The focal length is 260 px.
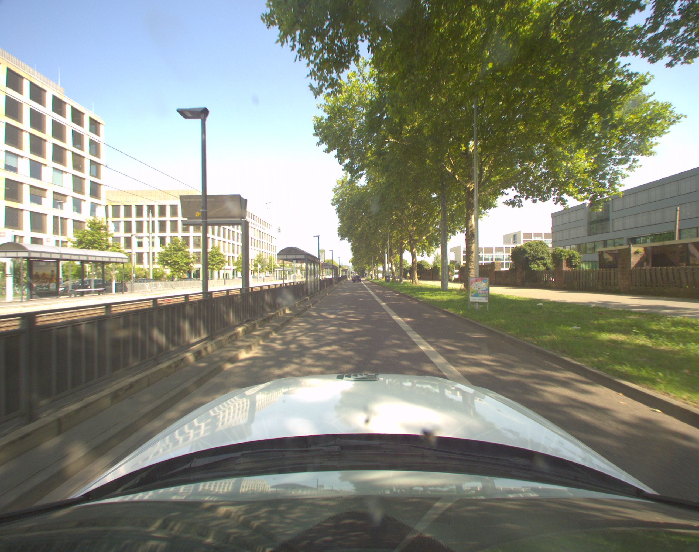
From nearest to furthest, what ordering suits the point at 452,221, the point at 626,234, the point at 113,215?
1. the point at 452,221
2. the point at 626,234
3. the point at 113,215

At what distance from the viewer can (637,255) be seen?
1436 centimetres

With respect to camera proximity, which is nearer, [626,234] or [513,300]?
[513,300]

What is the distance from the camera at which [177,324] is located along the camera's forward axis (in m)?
4.19

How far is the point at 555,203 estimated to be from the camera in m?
15.5

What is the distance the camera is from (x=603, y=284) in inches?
630

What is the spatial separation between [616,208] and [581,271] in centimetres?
4853

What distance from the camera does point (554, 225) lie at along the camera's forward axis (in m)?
64.9

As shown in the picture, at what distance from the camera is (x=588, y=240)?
5545cm

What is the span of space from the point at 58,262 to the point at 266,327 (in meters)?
17.4

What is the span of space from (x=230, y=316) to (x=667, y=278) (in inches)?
764

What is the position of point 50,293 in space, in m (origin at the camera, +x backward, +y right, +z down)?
(-15.22, -17.70, 1.10)

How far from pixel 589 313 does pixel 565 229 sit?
69330 mm

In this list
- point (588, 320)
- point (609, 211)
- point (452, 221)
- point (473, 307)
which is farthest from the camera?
point (609, 211)

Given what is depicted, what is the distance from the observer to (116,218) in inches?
2429

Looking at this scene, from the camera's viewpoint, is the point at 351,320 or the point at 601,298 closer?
the point at 351,320

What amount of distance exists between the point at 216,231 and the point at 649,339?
75.9 m

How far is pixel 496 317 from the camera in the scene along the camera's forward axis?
7.97 m

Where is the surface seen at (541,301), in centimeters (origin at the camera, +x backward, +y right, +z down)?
(-1198, 858, 124)

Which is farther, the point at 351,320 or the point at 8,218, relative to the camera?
the point at 8,218

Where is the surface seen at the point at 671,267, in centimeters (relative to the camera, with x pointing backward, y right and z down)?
(-1259, 1524, -35)

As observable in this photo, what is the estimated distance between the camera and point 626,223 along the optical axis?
47.9m

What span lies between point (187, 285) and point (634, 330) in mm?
32638
